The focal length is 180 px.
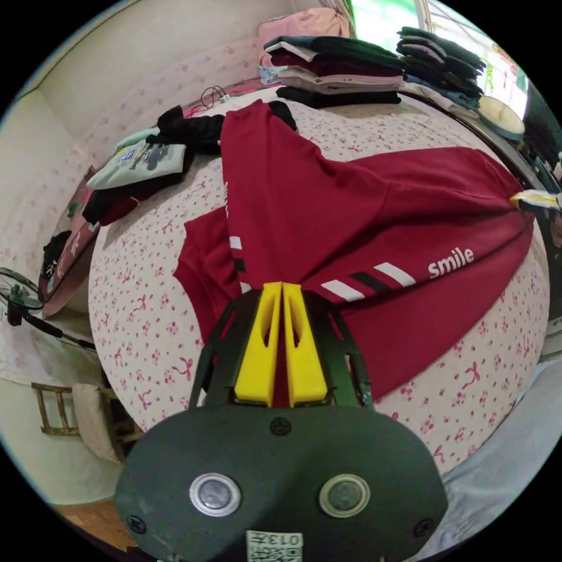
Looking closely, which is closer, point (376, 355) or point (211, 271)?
point (376, 355)

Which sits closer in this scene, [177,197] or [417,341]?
[417,341]

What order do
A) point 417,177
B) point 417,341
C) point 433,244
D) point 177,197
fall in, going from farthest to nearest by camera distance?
point 177,197, point 417,177, point 433,244, point 417,341

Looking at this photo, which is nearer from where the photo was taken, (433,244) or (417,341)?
(417,341)

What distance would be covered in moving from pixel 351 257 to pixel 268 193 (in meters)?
0.131

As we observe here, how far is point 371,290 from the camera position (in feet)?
0.459

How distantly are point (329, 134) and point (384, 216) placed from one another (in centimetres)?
23.8

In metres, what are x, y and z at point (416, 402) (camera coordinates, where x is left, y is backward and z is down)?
(-0.121, -0.110, 0.107)

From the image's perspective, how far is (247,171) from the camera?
0.770 ft

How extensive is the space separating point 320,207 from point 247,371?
0.182 m

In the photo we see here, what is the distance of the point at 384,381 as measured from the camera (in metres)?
0.118

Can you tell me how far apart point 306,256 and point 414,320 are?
0.383ft

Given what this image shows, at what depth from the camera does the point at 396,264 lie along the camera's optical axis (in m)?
0.147

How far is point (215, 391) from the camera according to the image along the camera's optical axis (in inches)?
2.32

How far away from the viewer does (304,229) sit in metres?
0.186

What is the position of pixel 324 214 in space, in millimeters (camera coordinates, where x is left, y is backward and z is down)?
(-47, -186, -72)

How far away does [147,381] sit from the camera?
6.47 inches

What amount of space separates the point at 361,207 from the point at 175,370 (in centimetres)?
26.5

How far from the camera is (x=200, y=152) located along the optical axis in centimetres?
32.8

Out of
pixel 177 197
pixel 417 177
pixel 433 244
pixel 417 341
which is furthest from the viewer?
pixel 177 197

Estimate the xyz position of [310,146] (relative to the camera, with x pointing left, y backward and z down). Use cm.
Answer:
(-4.3, -22.5, -20.1)

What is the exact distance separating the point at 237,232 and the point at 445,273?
0.739ft

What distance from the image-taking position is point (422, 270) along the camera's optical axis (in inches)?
5.47
